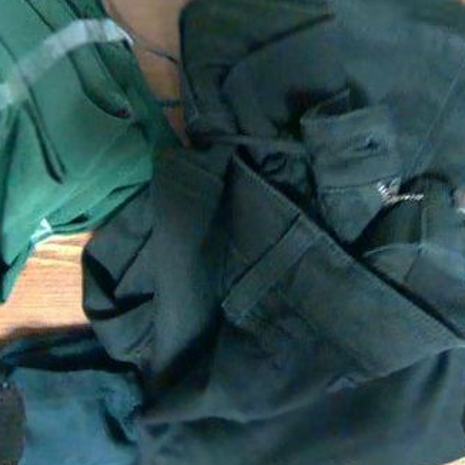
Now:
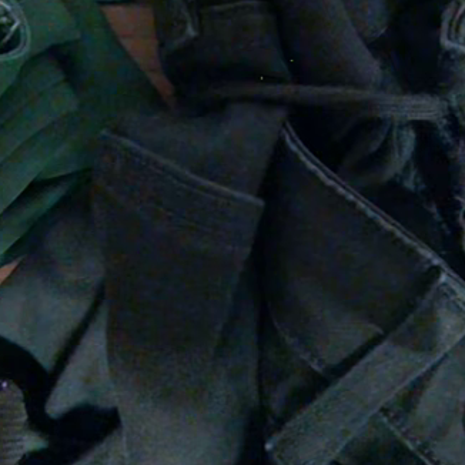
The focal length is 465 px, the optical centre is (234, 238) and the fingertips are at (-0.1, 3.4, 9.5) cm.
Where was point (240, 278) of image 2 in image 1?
[212, 217]
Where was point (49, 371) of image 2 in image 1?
[115, 279]
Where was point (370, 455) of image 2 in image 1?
[270, 308]
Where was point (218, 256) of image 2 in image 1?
[204, 204]
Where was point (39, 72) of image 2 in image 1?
[132, 131]
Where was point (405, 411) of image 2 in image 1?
[288, 285]
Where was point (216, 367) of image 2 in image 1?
[199, 260]
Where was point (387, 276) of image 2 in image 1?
[276, 216]
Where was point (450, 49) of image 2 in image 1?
[301, 123]
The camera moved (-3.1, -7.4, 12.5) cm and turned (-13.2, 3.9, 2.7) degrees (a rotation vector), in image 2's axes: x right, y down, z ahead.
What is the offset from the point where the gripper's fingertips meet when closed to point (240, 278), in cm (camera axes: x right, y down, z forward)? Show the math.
In image 1: (212, 217)
Lens distortion: small
Without the rotation = (212, 217) rotated by (13.2, -3.9, -2.7) degrees = (175, 108)
Disparity in y = 108 - 278 = -170 px
Pixels from centre = 108 - 238 = -130 px
Depth = (focal length * move down - pixels from centre * move ahead) / disparity = (465 * (-7.4) - (-130) * 12.5) / (-170) = (-3441 - (-1625)) / (-170) = -1816 / (-170) = 10.7 cm
Right of the camera = (x - centre x) * depth / focal length = (240 - 234) * 10.7 / 465 = 0.1 cm
Down from the camera = (y - centre y) * depth / focal length = (278 - 238) * 10.7 / 465 = 0.9 cm
From the fingertips = (right, down, depth) - fingertips = (0.1, 0.9, 10.7) - (-0.1, 3.4, 9.5) = (0.2, -2.5, 1.2) cm
Between the fingers? no
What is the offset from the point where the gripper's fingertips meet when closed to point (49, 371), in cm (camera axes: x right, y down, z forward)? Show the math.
In image 1: (115, 279)
Lens distortion: small
Without the rotation = (115, 279) rotated by (13.2, -3.9, -2.7) degrees = (79, 178)
Disparity in y = 178 - 371 = -193 px
Pixels from centre = 178 - 238 = -60 px
Depth = (focal length * move down - pixels from centre * move ahead) / disparity = (465 * (-7.4) - (-60) * 12.5) / (-193) = (-3441 - (-750)) / (-193) = -2691 / (-193) = 13.9 cm
Right of the camera = (x - centre x) * depth / focal length = (49 - 234) * 13.9 / 465 = -5.5 cm
Down from the camera = (y - centre y) * depth / focal length = (371 - 238) * 13.9 / 465 = 4.0 cm
From the fingertips = (right, down, depth) - fingertips = (-5.5, 4.0, 13.9) - (-0.1, 3.4, 9.5) = (-5.4, 0.6, 4.4) cm
Between the fingers? no
